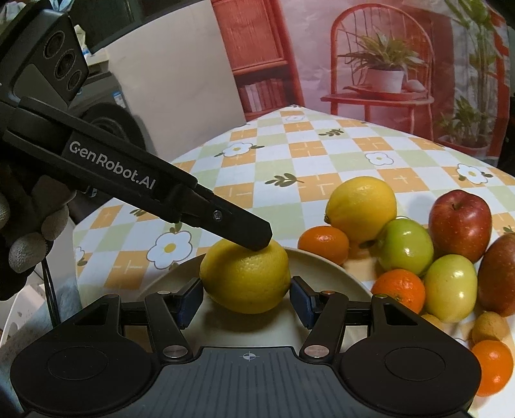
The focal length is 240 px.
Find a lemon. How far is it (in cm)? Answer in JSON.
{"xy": [245, 280], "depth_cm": 12.2}
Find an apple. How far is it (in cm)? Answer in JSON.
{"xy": [440, 294], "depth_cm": 11.1}
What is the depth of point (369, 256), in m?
0.19
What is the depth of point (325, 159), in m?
0.32
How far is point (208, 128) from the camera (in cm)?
112.6
